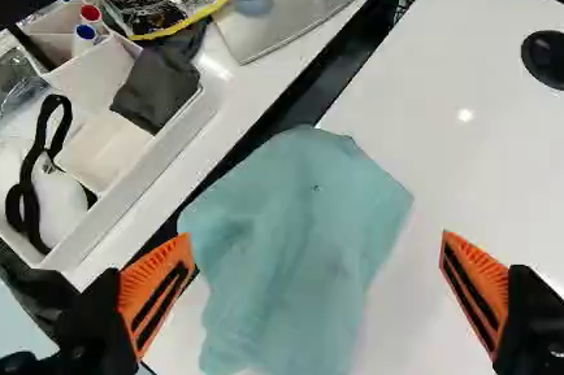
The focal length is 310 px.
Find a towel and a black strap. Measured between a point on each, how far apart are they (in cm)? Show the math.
Towel: at (298, 252), depth ≈ 22.9 cm
Black strap: at (21, 200), depth ≈ 32.5 cm
Difference in the image plane ≈ 29.8 cm
Depth difference = 32.5 - 22.9 = 9.6 cm
Straight-line distance = √(difference in the image plane² + depth difference²) = √(29.8² + 9.6²) = 31.3 cm
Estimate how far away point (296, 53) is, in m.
0.410
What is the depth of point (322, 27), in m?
0.426
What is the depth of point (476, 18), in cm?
37.8
